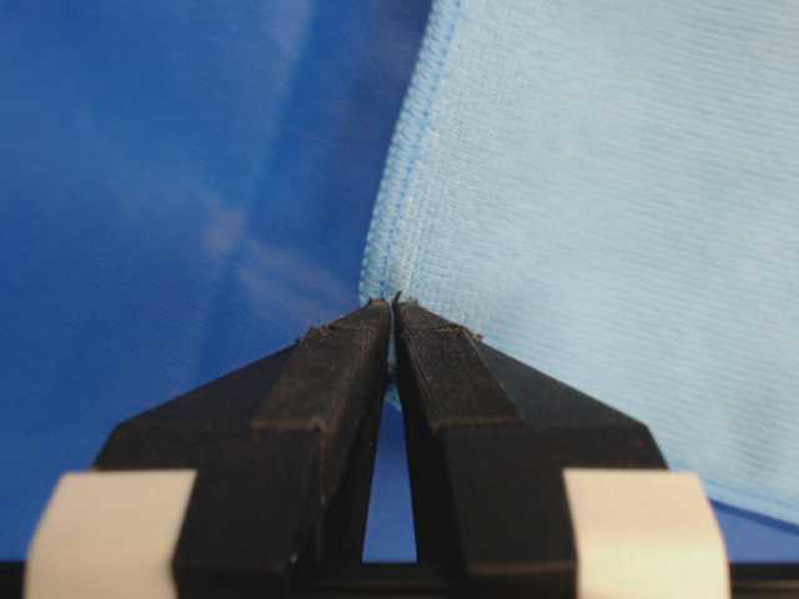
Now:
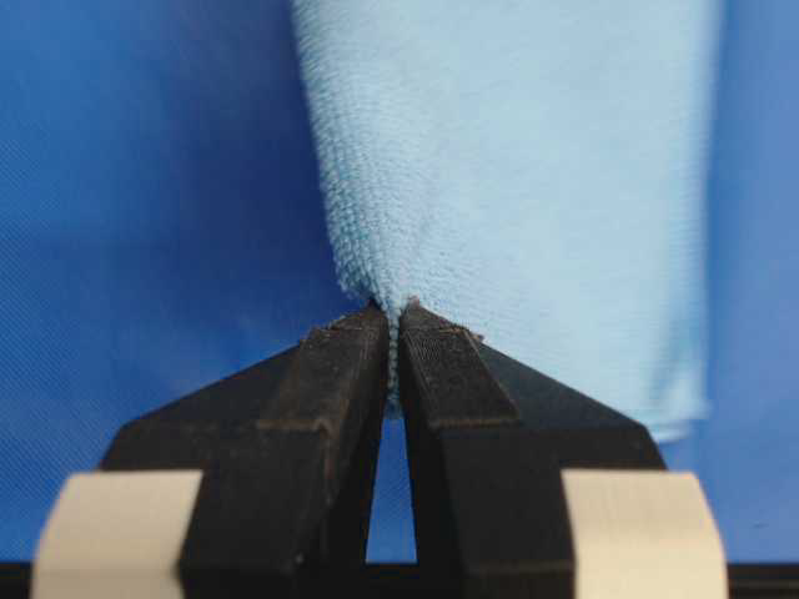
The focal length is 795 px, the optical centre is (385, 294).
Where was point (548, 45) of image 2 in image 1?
out of view
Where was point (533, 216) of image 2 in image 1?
out of view
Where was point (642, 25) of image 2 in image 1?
out of view
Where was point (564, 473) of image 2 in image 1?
on the gripper
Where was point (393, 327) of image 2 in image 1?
moved
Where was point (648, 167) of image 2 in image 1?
out of view
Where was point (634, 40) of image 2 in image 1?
out of view
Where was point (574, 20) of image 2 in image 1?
out of view
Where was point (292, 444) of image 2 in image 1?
on the gripper
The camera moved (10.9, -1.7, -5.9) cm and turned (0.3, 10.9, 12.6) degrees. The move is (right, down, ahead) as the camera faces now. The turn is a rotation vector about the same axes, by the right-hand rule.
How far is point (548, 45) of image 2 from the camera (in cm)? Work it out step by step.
Match in image 1: out of view, so can't triangulate
Depth by eye ≈ 23.3 cm
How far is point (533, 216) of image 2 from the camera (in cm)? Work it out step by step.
Match in image 1: out of view, so can't triangulate
Depth by eye ≈ 23.4 cm
